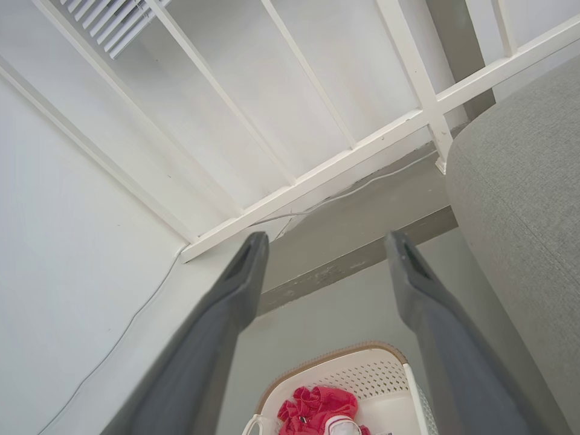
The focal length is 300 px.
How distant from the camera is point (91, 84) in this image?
33.46 inches

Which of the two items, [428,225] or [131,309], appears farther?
[131,309]

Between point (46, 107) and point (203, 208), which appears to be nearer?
point (46, 107)

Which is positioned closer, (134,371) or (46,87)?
(46,87)

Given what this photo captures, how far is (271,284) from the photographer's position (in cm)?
88.8

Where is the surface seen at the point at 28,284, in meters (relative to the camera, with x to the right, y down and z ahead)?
(-0.695, 0.178, 0.820)

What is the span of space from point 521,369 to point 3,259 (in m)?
1.160

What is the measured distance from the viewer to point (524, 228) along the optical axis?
25.1 centimetres

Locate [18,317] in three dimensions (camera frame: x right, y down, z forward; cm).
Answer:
(-72.2, 26.6, 81.4)

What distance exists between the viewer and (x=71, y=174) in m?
0.844

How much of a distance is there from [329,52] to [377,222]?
0.523 meters

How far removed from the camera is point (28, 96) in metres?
0.779

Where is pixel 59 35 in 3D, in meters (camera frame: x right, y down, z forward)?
(-0.611, -0.483, 0.796)

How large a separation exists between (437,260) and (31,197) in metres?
1.041

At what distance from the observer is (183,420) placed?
0.057 meters

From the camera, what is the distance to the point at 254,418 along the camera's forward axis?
497 mm

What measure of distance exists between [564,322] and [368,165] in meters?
0.848

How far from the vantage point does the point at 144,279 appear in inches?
38.10

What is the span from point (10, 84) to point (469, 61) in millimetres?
1228

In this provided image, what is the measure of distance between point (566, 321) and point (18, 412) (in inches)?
48.87

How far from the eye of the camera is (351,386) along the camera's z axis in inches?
21.05
